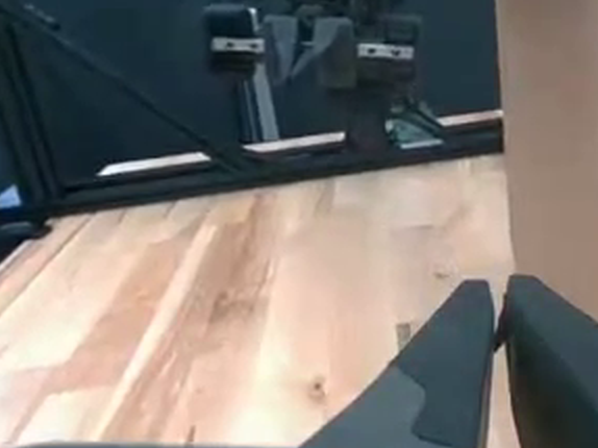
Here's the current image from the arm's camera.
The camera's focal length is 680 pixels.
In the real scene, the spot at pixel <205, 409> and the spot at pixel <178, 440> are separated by three centimetres, point to point.
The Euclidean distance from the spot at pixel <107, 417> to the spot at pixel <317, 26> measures thirty-three centimetres.
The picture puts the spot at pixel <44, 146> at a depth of seventy-six centimetres.
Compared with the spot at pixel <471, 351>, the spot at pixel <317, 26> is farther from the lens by forty-nine centimetres.
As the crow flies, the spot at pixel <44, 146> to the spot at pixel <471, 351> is seventy-four centimetres.
